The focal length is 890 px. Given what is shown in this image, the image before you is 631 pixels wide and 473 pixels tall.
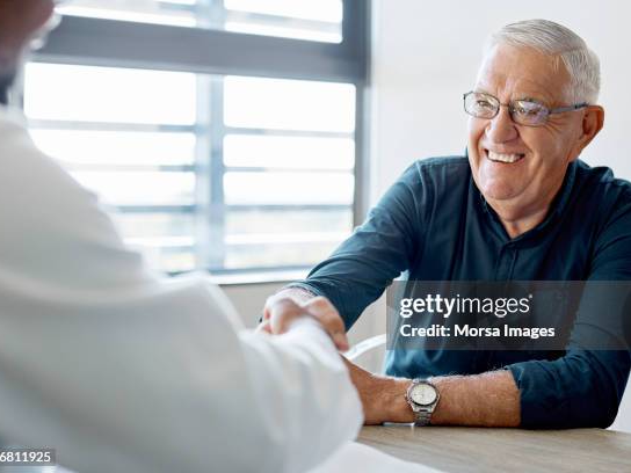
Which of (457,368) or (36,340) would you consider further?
(457,368)

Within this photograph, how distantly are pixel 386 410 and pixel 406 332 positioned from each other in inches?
27.9

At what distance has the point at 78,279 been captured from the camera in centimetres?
77

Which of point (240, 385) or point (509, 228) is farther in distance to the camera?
point (509, 228)

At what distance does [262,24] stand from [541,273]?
2.32 m

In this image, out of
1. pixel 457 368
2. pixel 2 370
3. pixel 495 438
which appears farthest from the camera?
pixel 457 368

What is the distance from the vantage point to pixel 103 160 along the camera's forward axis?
3.77 m

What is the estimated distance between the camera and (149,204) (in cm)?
387

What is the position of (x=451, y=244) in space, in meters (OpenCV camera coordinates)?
(0.35, 0.02, 2.25)

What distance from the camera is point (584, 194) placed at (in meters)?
2.17

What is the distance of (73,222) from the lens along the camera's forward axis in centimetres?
77

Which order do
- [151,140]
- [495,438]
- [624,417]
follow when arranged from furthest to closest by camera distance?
[151,140], [624,417], [495,438]

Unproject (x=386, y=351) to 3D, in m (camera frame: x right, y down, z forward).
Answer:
(0.20, 0.32, 2.44)

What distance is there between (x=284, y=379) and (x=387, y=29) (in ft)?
11.7

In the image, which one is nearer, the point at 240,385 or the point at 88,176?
the point at 240,385

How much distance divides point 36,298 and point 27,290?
0.01 m

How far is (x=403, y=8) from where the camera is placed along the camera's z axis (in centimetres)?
416

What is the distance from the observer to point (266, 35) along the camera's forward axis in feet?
13.1

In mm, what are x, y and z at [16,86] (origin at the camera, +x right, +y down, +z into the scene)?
(-299, -151, 890)

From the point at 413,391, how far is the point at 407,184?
31.6 inches

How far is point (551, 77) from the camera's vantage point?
2115mm

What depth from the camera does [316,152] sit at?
14.2ft

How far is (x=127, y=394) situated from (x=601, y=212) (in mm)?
1579
